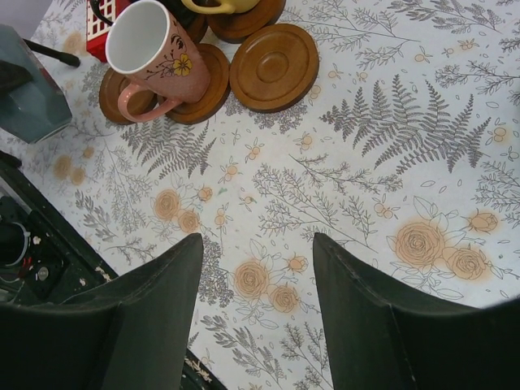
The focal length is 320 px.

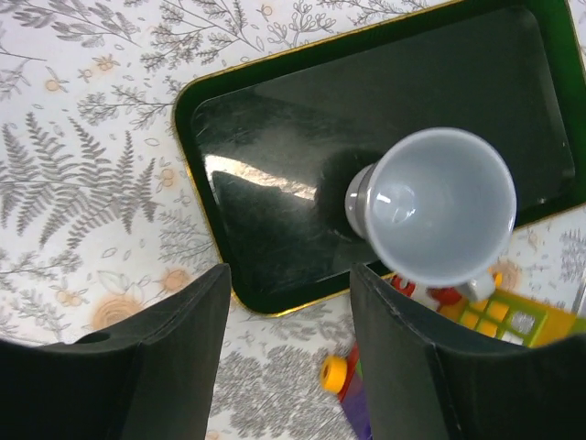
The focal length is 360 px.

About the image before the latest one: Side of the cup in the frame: left.
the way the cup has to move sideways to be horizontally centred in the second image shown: left.
